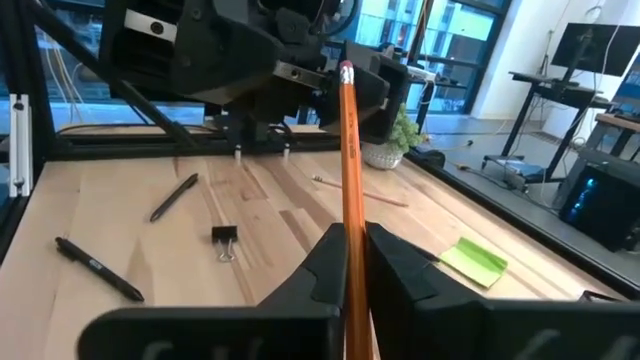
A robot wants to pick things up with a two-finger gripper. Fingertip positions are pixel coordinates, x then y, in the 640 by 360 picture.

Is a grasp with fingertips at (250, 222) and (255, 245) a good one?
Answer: No

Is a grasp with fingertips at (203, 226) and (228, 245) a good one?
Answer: No

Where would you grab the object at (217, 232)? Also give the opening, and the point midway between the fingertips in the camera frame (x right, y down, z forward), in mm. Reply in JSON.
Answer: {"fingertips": [[198, 237], [249, 233]], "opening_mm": 64, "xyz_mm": [-132, 73, 422]}

